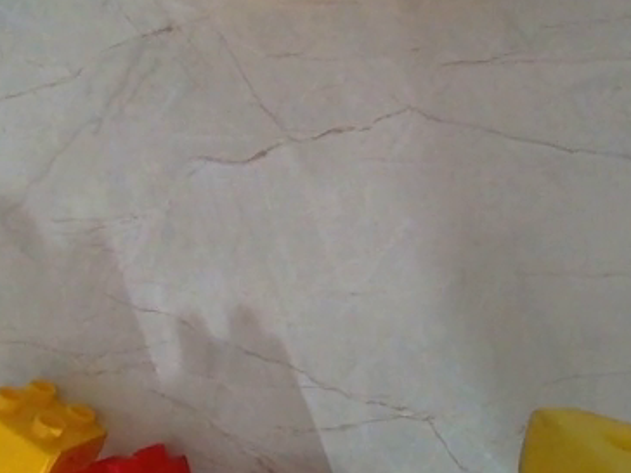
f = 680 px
- foreground pick, the spot at pixel (522, 207) vs the spot at pixel (44, 359): spot at pixel (522, 207)
- the desk at (422, 259) depth estimate (m): 0.195
- the desk at (422, 259) → the spot at pixel (378, 233) length (m): 0.014
- the spot at pixel (456, 267)–the spot at pixel (331, 305) distance (m): 0.037
